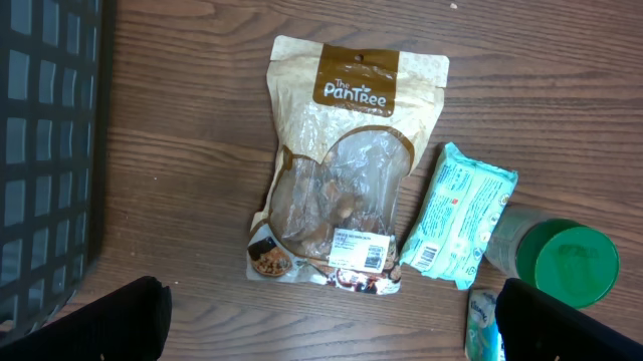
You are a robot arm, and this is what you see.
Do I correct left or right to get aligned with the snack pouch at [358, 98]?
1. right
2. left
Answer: 1. right
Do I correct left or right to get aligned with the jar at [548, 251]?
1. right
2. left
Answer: 1. right
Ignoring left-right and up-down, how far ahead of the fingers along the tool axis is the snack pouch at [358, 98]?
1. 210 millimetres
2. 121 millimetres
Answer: 1. 210 millimetres
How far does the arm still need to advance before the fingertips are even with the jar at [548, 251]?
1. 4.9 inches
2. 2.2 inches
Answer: 1. 4.9 inches
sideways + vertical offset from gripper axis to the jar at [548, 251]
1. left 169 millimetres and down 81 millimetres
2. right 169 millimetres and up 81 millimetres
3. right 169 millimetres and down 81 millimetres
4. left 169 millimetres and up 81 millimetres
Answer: 3. right 169 millimetres and down 81 millimetres
